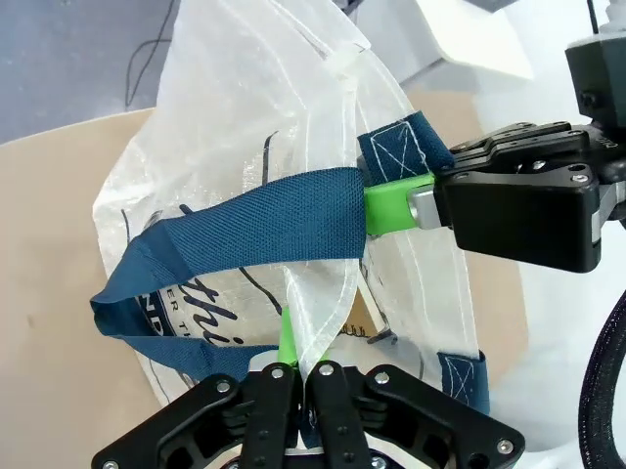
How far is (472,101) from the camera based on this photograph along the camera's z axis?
0.701 m

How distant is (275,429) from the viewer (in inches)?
3.28

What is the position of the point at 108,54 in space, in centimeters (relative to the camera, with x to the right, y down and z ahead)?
(-79.3, -73.2, 99.8)

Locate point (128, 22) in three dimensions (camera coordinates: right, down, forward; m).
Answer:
(-0.761, -0.900, 1.037)

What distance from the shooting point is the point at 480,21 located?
83.0 centimetres

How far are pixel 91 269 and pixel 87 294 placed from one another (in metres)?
0.026

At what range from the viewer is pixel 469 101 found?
2.264ft

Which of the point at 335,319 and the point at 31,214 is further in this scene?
the point at 31,214

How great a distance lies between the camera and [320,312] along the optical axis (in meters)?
0.134

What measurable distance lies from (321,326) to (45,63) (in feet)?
4.692

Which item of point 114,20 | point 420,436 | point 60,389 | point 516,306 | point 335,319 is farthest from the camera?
point 114,20

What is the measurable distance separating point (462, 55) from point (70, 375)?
978 mm

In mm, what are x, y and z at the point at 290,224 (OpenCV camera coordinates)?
(-12, -10, 131)

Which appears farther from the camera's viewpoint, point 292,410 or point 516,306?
point 516,306

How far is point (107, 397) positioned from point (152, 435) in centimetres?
30.2

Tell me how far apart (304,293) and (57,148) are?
1.124 feet

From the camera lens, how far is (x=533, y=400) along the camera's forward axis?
89.6 cm

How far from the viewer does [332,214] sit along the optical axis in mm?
131

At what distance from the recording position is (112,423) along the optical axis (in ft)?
0.978

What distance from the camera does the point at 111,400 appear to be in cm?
30.2

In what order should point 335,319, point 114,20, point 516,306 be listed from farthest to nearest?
point 114,20
point 516,306
point 335,319

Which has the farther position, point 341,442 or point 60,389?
point 60,389

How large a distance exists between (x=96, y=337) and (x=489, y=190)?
365 millimetres
